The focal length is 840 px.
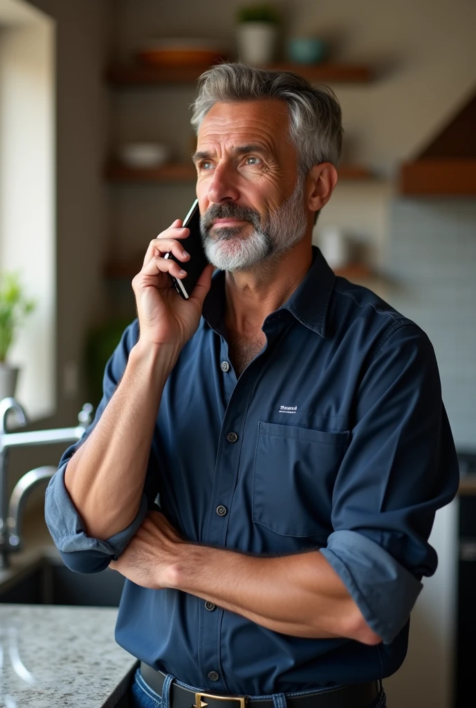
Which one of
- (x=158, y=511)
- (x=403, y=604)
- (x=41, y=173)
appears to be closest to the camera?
(x=403, y=604)

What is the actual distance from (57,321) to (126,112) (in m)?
1.31

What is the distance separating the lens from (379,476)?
3.97 feet

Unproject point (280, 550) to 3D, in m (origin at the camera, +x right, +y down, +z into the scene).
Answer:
(0.07, 0.30, 1.30)

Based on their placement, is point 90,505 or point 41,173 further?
point 41,173

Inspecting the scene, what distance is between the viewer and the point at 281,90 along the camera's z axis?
1463mm

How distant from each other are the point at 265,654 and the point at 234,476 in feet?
0.89

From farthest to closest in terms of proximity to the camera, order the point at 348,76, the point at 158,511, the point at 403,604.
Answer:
1. the point at 348,76
2. the point at 158,511
3. the point at 403,604

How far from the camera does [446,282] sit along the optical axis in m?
3.99

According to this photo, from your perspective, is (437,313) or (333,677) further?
(437,313)

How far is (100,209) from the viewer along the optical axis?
379cm

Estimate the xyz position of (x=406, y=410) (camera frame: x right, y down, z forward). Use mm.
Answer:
(249, 83, 1244)

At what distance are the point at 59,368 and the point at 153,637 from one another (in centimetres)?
199

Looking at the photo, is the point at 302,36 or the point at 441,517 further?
the point at 302,36

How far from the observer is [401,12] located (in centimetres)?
384

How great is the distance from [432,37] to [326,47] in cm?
48

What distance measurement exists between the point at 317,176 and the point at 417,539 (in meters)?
0.70

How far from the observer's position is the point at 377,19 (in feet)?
12.6

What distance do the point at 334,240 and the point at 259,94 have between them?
238 centimetres

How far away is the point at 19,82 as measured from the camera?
121 inches

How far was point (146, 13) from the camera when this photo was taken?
155 inches

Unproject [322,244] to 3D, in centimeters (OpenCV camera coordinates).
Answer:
(39, -50, 387)

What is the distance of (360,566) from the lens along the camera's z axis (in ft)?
3.79
